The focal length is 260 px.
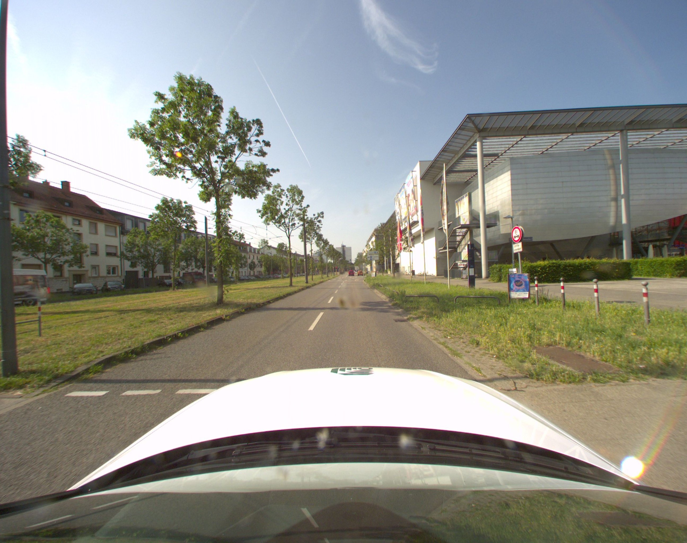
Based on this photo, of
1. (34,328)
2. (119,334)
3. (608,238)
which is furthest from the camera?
(608,238)

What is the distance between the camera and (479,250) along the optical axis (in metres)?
34.5

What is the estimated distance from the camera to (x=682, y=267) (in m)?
18.3

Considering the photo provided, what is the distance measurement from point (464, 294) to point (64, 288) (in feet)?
156

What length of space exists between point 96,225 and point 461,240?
52.5 m

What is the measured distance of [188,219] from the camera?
78.4 ft

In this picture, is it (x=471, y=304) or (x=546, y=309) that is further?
(x=471, y=304)

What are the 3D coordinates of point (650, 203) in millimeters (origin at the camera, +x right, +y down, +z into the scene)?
(34684, -7506, 29480)

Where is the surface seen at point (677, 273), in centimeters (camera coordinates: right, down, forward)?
(2348, 26, 1831)

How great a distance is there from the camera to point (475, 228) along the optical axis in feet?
104

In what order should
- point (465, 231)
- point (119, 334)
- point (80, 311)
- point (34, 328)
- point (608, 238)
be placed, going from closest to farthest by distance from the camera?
1. point (119, 334)
2. point (34, 328)
3. point (80, 311)
4. point (465, 231)
5. point (608, 238)

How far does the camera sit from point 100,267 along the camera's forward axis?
38309 mm

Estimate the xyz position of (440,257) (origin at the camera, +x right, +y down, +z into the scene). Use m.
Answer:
(16.03, -2.09, 44.61)

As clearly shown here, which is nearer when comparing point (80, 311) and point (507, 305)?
point (507, 305)

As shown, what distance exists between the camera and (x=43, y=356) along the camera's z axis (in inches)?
178

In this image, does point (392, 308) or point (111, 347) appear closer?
point (111, 347)

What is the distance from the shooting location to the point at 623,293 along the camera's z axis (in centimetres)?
1111

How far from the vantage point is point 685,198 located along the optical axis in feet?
98.1

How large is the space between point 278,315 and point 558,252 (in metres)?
44.9

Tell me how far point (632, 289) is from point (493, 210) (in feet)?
75.3

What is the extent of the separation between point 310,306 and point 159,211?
20139 millimetres

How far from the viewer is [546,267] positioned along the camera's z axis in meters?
18.4

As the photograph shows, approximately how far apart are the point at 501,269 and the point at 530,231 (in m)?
12.1
